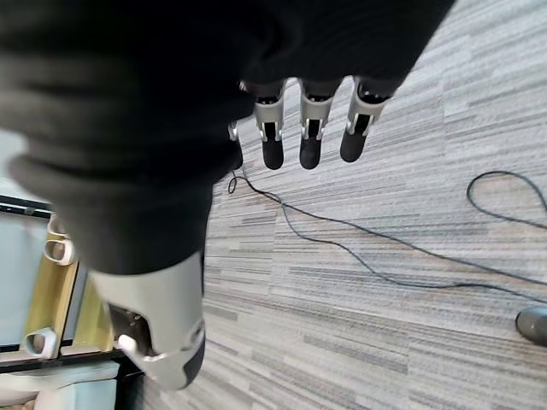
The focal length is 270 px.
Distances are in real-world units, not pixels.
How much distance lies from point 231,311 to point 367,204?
622 millimetres

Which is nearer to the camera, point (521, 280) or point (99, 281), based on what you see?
point (99, 281)

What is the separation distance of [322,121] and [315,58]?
0.07 m

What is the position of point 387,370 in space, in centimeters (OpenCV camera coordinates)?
(28.2, 34.0, 59.6)

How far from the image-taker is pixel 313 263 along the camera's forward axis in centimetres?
79.2

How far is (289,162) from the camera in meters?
0.94

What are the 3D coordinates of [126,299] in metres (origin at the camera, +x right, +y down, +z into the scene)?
(-0.031, 0.019, 0.063)

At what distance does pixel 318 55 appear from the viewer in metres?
0.06

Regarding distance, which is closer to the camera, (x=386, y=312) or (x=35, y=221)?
(x=386, y=312)

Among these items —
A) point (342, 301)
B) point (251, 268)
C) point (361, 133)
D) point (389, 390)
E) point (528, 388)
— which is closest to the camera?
point (361, 133)

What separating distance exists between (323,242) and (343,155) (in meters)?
0.62

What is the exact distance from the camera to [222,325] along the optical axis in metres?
1.02

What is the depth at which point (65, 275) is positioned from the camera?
104.2 cm

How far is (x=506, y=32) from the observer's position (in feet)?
1.82

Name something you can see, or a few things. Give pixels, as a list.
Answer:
- black cable [361,229]

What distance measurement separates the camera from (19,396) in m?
1.27

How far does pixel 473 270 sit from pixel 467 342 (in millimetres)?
139

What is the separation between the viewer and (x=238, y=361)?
3.031 ft
